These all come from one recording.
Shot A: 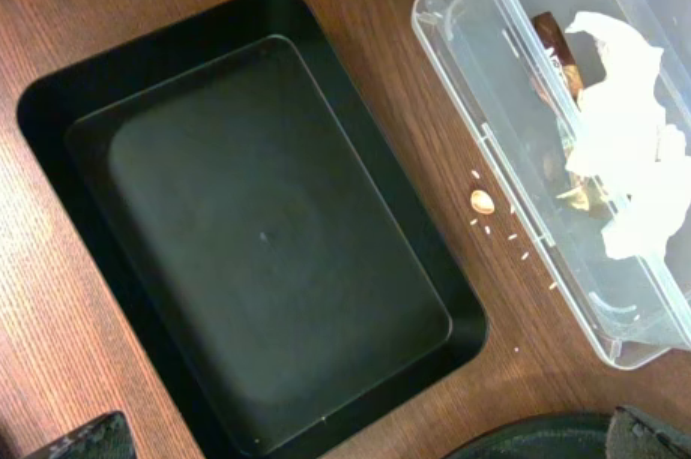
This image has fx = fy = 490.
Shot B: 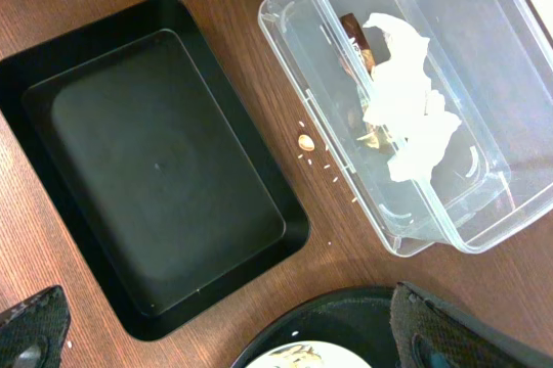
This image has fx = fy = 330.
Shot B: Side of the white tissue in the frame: right.
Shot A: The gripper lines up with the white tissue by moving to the right.
